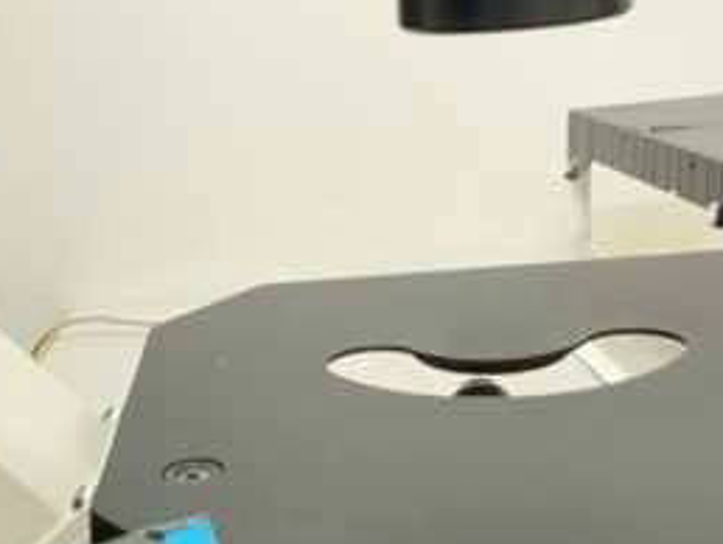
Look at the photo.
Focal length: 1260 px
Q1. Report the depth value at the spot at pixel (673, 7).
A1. 101.1 cm

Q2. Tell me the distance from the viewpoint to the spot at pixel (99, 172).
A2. 101.6 cm

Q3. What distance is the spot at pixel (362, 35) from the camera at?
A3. 100.2 cm

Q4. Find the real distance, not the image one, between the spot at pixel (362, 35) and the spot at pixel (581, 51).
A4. 16.8 cm

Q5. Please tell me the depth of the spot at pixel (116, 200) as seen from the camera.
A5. 102.2 cm

